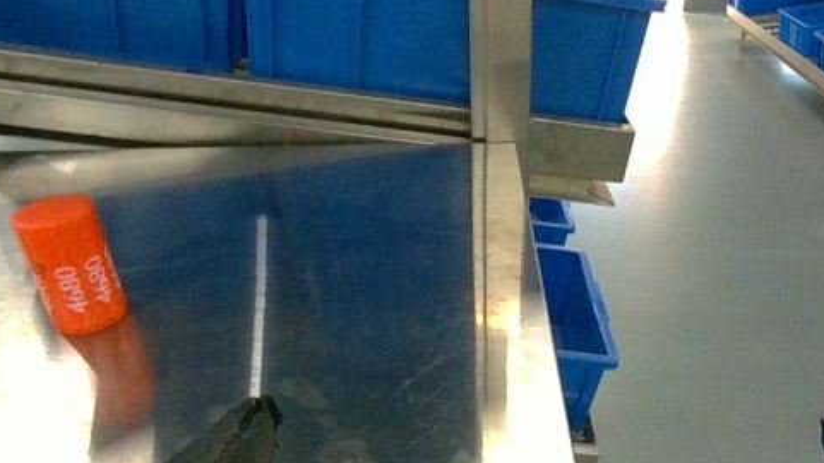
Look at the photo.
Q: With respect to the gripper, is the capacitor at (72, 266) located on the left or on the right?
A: left
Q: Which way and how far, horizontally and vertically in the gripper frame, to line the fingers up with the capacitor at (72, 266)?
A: 277 mm to the left, 153 mm down
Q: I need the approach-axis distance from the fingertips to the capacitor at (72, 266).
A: 298 mm
